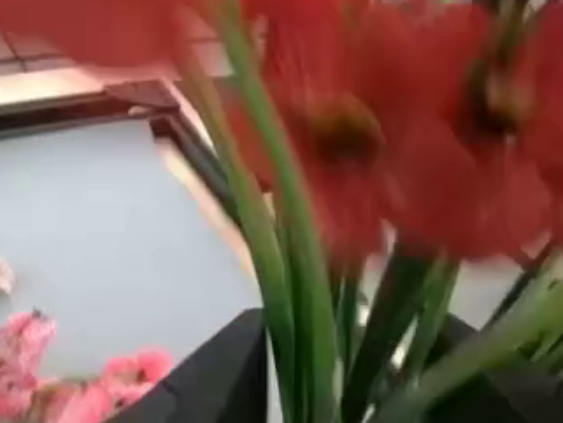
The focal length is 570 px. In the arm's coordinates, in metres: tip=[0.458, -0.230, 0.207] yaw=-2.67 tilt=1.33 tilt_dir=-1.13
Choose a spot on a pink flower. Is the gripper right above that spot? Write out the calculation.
Pink flower: pixel (81, 404)
Where the gripper would land: (344, 336)
Offset right in the picture ≈ -0.098 m
Offset up in the picture ≈ 0.111 m (measured in the arm's xy plane; from this camera angle, the point appears below the landing spot)
Picture right, in the arm's axes = (cos(yaw), sin(yaw)) = (cos(-2.67), sin(-2.67)) = (-0.891, -0.454)
Picture up, in the arm's axes = (-sin(yaw), cos(yaw)) = (0.454, -0.891)
Move = offset right × picture right + offset up × picture up = -0.098 × (-0.891, -0.454) + 0.111 × (0.454, -0.891) = (0.138, -0.054) m
Goal = tip + move = (0.458, -0.230) + (0.138, -0.054) = (0.596, -0.284) m
Length of the move = √(0.138² + (-0.054)²) = 0.148 m
Lined up (within 0.02 m)? 0.148 ≥ 0.02, so no
